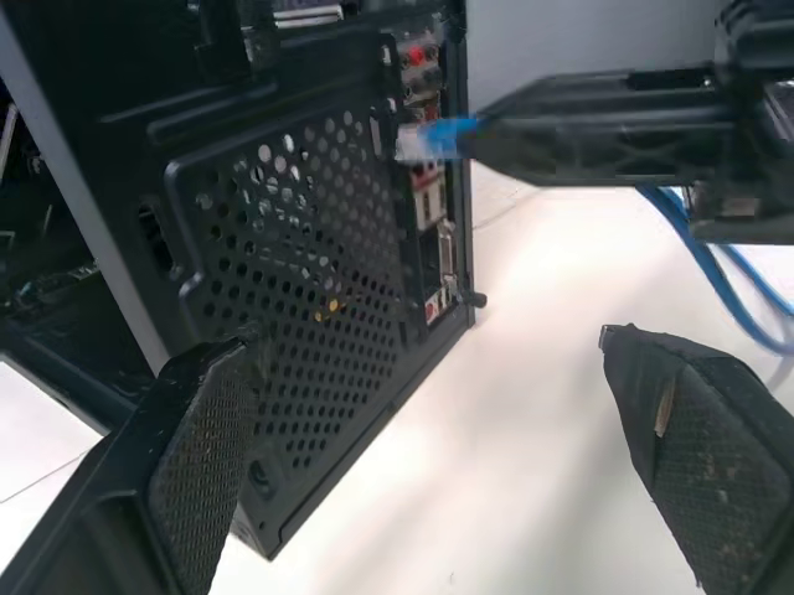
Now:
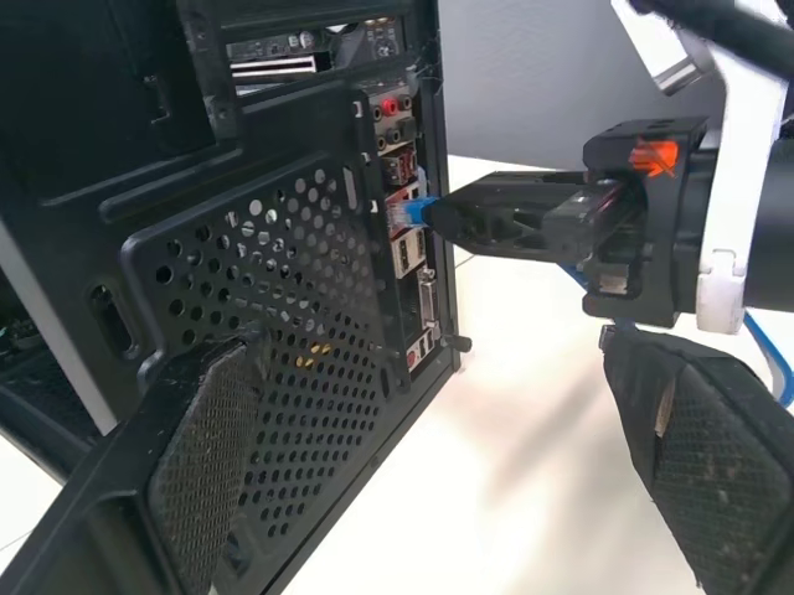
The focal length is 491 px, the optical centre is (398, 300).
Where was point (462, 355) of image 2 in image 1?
[477, 310]
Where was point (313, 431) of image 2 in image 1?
[336, 371]
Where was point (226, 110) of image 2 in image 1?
[262, 43]
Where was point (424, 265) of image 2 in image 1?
[445, 219]
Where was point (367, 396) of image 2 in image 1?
[386, 343]
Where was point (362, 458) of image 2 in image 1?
[380, 402]
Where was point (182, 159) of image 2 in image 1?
[222, 89]
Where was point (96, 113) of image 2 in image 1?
[145, 36]
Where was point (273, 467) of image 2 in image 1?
[298, 401]
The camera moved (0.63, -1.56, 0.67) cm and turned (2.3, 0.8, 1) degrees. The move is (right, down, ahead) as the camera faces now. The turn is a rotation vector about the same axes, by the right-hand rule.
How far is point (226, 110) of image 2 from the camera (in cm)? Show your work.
In image 1: (262, 43)
Lens distortion: small
Corrected for the turn = (262, 43) rotated by (-2.3, -0.8, -1) degrees = (253, 69)
Parallax in y = 69 - 110 = -41 px
Pixels from centre = 69 - 300 = -231 px
Depth = (focal length × move down - pixels from centre × move ahead) / parallax = (491 × (-1.56) - (-231) × 0.67) / (-41) = (-765.96 - (-154.77)) / (-41) = -611.19 / (-41) = 14.9 cm
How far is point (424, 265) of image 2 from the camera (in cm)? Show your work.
In image 1: (445, 219)
Lens distortion: small
Corrected for the turn = (445, 219) rotated by (-2.3, -0.8, -1) degrees = (437, 238)
Parallax in y = 238 - 265 = -27 px
Pixels from centre = 238 - 300 = -62 px
Depth = (focal length × move down - pixels from centre × move ahead) / parallax = (491 × (-1.56) - (-62) × 0.67) / (-27) = (-765.96 - (-41.54)) / (-27) = -724.42 / (-27) = 26.8 cm
